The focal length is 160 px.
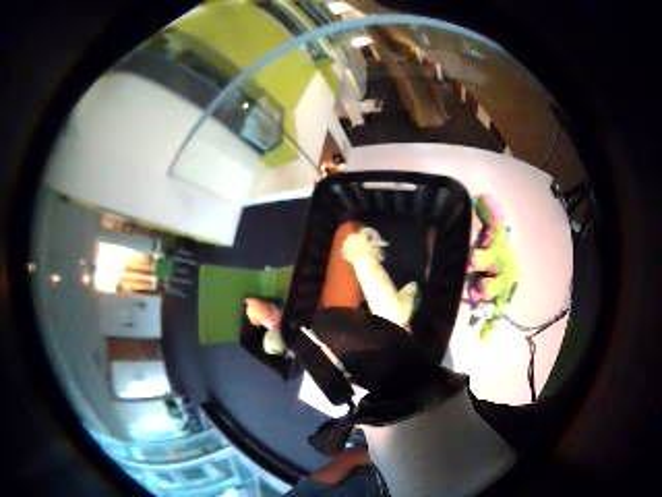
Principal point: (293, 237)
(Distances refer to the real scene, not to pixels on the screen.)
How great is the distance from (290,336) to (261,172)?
2.241 metres

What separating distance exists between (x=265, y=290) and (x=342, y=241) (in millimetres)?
662

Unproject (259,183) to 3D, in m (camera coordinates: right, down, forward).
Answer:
(-0.492, -0.778, 2.165)

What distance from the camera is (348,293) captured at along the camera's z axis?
317 mm

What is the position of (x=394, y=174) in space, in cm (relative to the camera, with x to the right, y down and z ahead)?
(17.3, -11.1, 24.0)

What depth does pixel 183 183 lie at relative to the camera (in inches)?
57.40

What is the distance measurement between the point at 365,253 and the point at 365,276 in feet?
0.152

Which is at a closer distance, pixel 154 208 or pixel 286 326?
pixel 286 326

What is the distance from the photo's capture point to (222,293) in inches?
29.25

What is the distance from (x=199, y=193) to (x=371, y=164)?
179.0cm

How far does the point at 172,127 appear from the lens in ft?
4.154

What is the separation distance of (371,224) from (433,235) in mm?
146

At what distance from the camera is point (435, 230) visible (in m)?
0.263

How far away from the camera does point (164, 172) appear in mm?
1298

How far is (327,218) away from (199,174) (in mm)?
1794

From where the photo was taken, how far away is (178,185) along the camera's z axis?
4.689 ft

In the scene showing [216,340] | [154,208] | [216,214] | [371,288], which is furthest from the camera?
[216,214]

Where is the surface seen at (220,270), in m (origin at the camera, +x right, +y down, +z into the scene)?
(-0.377, 0.163, 0.760)

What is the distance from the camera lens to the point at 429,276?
0.242 metres

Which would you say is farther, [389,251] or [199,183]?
[199,183]

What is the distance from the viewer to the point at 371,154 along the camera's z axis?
41.4 centimetres

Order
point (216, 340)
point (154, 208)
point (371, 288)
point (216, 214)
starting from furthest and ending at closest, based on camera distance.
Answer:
point (216, 214), point (154, 208), point (216, 340), point (371, 288)

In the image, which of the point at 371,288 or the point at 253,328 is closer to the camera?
the point at 371,288
